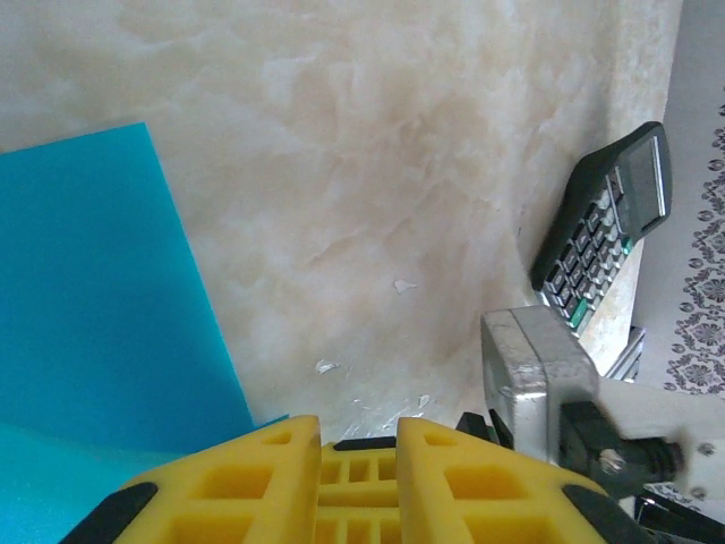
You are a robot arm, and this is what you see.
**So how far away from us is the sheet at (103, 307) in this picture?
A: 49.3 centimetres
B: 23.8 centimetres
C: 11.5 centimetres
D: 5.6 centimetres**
C

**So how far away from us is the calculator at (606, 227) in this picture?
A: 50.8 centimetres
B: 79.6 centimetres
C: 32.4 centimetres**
C

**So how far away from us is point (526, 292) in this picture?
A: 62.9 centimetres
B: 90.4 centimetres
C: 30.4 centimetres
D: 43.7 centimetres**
C

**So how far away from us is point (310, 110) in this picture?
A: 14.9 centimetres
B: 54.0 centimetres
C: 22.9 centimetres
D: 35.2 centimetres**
A

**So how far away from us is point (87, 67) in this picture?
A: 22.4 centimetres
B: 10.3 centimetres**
B

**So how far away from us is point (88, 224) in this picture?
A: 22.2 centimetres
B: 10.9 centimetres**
B

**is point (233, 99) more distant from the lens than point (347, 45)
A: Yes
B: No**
B

